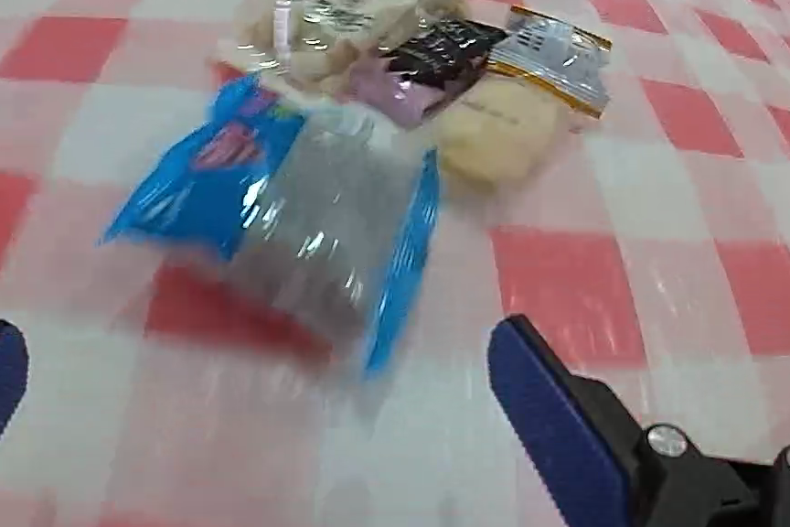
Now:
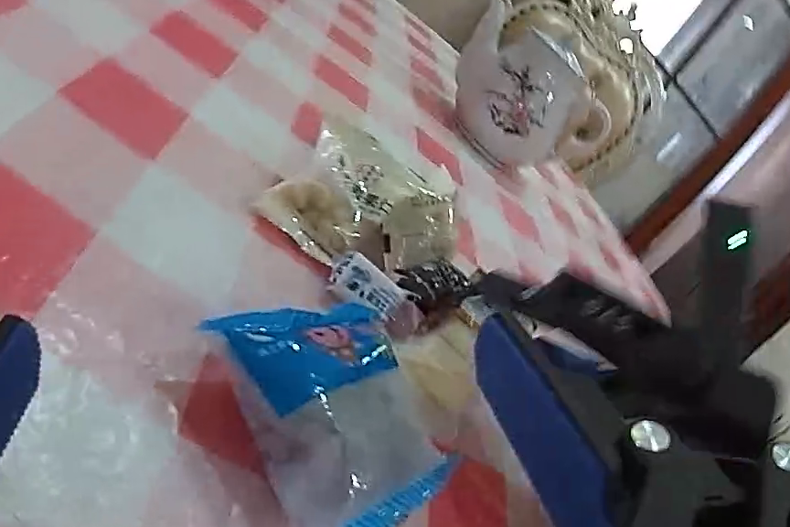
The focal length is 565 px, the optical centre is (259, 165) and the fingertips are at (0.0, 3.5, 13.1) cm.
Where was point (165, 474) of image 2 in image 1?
[144, 383]
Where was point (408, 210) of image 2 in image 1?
out of view
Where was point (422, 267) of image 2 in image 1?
[416, 37]
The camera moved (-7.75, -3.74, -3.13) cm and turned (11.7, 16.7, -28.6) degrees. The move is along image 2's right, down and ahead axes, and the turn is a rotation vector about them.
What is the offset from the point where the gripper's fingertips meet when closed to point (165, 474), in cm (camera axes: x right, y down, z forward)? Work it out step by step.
Same point in image 1: (144, 383)
Lens distortion: large, but it has little effect on this depth
With the camera's turn undone = (144, 383) rotated by (-11.7, -16.7, 28.6) degrees = (-214, 416)
Shift in x = -214 − 165 = -379 px
Pixels from centre = -214 − 259 = -473 px
Depth = (focal length × move right − pixels from centre × move ahead) ÷ shift = (565 × (-7.75) − (-473) × (-3.13)) ÷ (-379) = (-4378.75 − 1480.49) ÷ (-379) = -5859.24 ÷ (-379) = 15.5 cm
Right of the camera ≈ -2.9 cm
Down from the camera ≈ 9.6 cm
Offset = (right, down, depth) − fingertips = (-2.9, 9.6, 15.5) − (0.0, 3.5, 13.1) = (-2.9, 6.1, 2.4) cm
Between the fingers? no
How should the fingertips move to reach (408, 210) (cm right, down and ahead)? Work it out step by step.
Same point in image 1: out of view, so can't triangulate
Depth by eye ≈ 29.2 cm
Right of the camera ≈ 7.9 cm
Down from the camera ≈ 2.4 cm
Offset = (right, down, depth) − fingertips = (7.9, 2.4, 29.2) − (0.0, 3.5, 13.1) = (7.9, -1.1, 16.1) cm
Between the fingers? no
